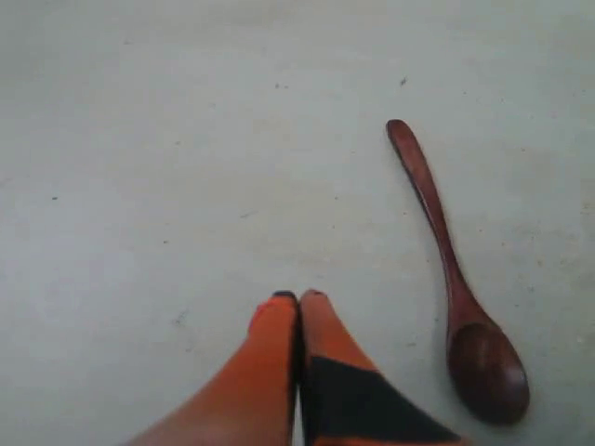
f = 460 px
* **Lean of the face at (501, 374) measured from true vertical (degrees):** 78
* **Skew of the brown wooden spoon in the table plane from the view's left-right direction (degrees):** 71
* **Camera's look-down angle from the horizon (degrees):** 73
